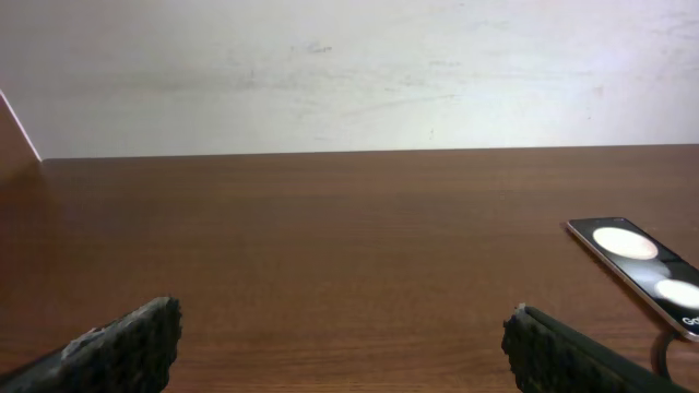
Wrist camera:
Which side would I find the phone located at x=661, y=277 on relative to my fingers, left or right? right
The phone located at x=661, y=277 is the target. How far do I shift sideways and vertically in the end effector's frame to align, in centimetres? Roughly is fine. right: 29 cm; down: 14 cm
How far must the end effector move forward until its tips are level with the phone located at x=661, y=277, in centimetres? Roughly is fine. 19 cm
